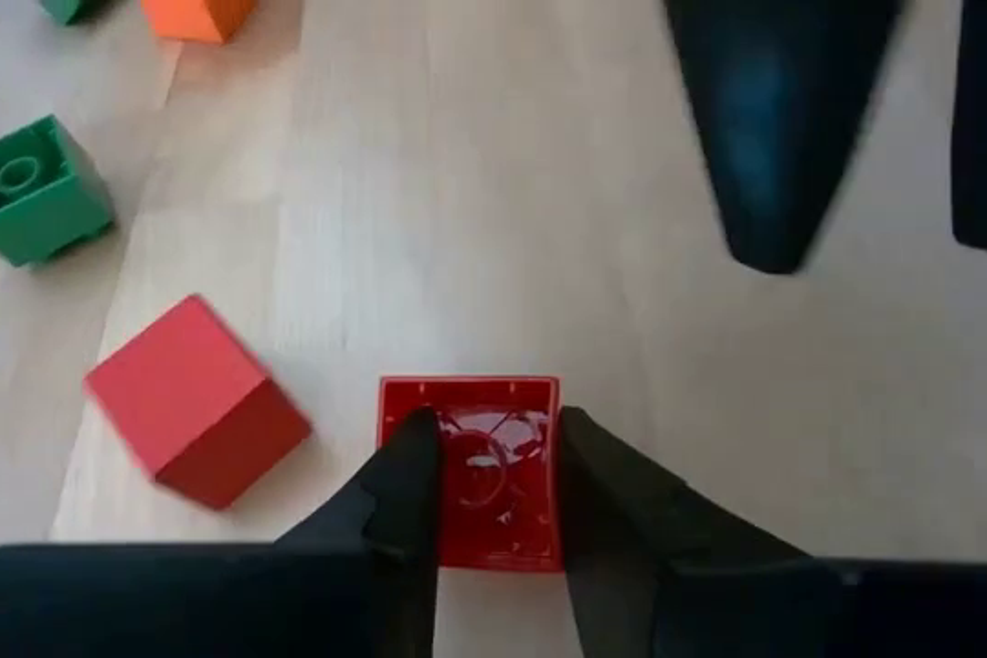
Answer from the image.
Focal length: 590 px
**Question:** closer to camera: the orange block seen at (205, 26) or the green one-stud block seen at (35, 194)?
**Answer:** the green one-stud block

